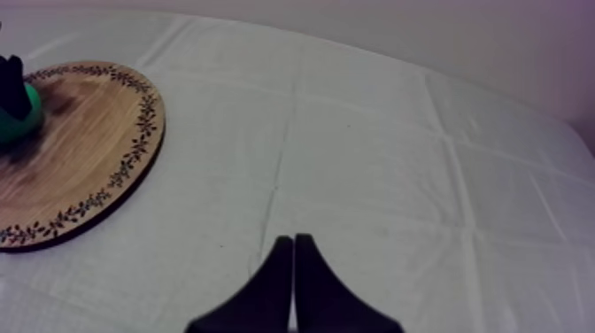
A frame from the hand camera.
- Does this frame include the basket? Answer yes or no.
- No.
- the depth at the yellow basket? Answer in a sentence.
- I can't spot any yellow basket.
- Quick one: depth of the board? Answer in a sentence.
- From where the picture was taken, the board is about 11.6in away.
